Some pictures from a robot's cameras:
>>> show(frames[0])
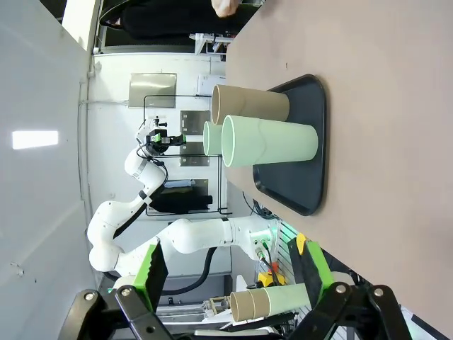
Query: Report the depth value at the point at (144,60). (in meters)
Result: 3.89 m
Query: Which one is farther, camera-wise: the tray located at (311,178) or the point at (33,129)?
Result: The point at (33,129)
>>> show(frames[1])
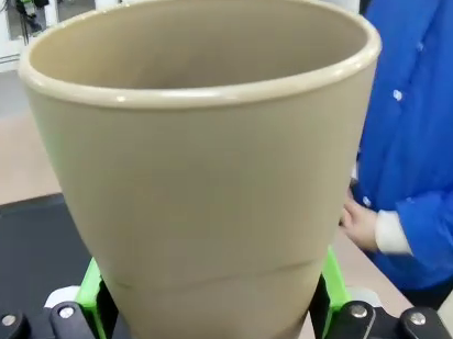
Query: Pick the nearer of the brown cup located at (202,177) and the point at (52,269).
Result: The brown cup located at (202,177)
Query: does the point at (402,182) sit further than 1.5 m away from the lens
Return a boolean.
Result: False
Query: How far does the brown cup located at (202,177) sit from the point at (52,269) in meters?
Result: 0.52 m
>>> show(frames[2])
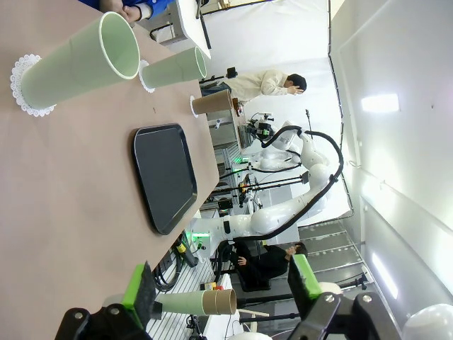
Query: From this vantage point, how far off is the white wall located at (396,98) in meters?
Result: 2.54 m
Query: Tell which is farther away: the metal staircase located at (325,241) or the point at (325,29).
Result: The metal staircase located at (325,241)
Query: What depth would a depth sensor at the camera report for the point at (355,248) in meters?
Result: 4.15 m
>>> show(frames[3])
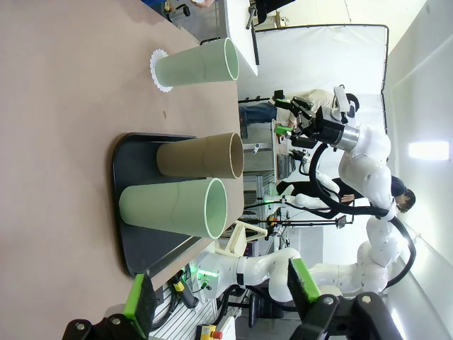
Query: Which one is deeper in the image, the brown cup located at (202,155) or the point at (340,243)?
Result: The point at (340,243)
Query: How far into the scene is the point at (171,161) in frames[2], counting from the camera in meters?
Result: 0.79 m
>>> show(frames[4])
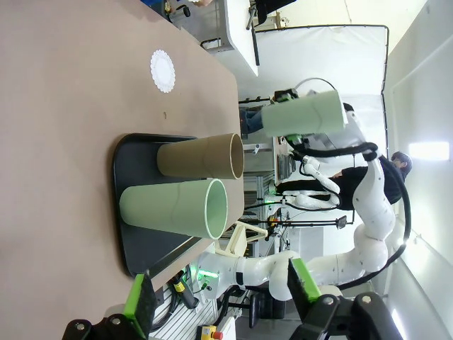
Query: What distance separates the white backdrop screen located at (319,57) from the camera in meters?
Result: 2.60 m
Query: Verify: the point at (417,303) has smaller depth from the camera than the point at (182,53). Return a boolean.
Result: False
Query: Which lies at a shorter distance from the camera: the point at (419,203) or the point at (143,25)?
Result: The point at (143,25)
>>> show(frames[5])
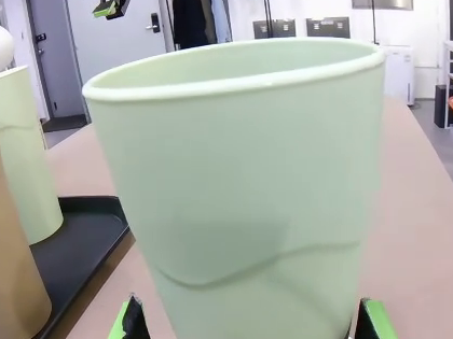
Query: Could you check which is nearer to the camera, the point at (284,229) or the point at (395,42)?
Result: The point at (284,229)
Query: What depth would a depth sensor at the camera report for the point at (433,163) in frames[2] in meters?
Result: 2.06 m
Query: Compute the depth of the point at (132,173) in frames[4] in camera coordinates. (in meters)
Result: 0.42 m
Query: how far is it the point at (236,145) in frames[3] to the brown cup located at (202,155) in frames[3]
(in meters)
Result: 0.08 m
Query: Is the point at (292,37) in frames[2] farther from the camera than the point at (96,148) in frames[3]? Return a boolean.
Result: True
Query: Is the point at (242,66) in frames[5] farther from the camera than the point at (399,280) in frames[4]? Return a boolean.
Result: False
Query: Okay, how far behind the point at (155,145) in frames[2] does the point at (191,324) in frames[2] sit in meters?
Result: 0.22 m
